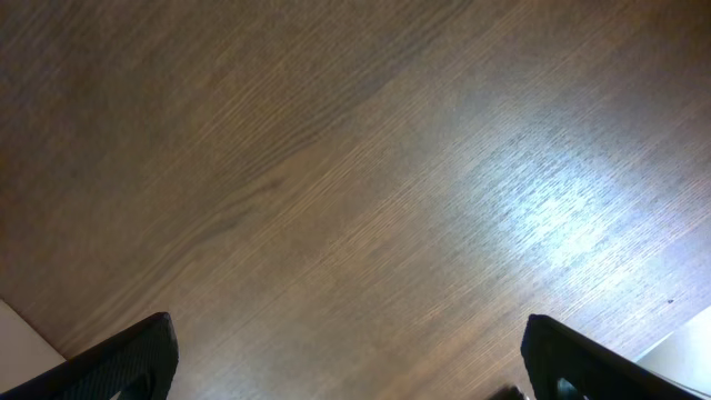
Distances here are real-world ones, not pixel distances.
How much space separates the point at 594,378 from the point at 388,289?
264mm

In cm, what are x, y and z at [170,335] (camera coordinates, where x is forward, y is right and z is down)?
(9.1, -4.6, 3.5)

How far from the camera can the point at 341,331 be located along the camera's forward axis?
1.107 feet

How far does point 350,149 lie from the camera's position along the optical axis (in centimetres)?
28.8

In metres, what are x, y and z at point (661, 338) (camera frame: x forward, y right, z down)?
(0.362, 0.314, 0.142)

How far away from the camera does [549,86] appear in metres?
0.283

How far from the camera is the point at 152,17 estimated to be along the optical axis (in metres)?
0.253

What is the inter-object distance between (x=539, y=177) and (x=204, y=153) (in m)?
0.276

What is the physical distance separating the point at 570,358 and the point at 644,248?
340 millimetres

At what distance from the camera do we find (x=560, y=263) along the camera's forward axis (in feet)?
1.082

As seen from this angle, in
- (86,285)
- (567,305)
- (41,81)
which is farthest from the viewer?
(567,305)

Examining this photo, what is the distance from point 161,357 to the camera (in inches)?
3.42

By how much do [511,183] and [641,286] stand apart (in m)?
0.176

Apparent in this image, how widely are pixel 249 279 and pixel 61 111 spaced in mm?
193

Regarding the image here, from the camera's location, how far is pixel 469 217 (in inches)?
12.25

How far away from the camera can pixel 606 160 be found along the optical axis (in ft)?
0.996

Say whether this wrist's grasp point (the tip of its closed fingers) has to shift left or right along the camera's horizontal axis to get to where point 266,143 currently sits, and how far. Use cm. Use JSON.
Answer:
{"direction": "left", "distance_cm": 6.7}

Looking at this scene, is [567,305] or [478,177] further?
[567,305]

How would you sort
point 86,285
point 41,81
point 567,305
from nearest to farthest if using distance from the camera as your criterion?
1. point 41,81
2. point 86,285
3. point 567,305

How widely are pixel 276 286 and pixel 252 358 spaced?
0.081 metres

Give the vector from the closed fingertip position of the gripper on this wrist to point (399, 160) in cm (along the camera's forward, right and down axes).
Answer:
(19.8, 3.8, -6.6)

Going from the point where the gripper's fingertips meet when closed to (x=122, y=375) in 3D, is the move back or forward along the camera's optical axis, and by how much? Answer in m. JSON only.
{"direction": "back", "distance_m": 0.022}

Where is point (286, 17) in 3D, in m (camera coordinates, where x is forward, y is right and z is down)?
(0.258, -0.048, -0.131)

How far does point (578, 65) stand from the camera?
0.279 m

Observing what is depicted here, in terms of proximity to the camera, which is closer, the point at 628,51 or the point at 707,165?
the point at 628,51

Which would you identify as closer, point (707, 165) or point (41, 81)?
point (41, 81)

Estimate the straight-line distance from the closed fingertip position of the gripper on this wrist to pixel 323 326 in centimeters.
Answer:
25.5
